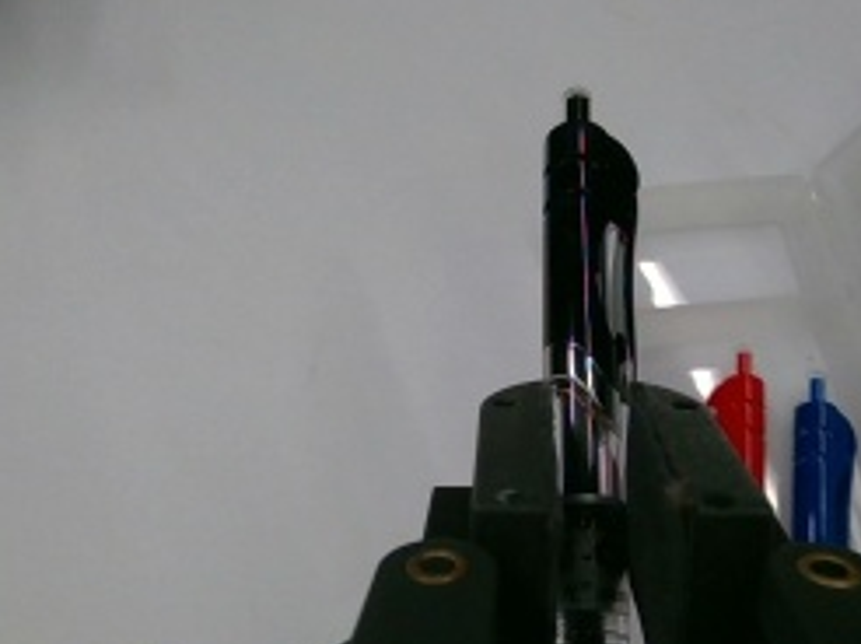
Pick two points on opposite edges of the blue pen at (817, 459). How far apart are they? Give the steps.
True size: about 1.5 cm
Endpoints: (797, 459), (853, 461)
Size in the image = sqrt((853 - 797)^2 + (461 - 459)^2) = 56 px
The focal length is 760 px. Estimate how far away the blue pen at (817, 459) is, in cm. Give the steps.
Depth = focal length * true size / size in the image = 760 * 1.5 / 56 = 20.4 cm
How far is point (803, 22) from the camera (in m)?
0.285
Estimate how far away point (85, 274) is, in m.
0.237
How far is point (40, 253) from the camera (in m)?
0.241
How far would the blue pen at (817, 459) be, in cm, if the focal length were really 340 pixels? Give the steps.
Depth = focal length * true size / size in the image = 340 * 1.5 / 56 = 9.1 cm
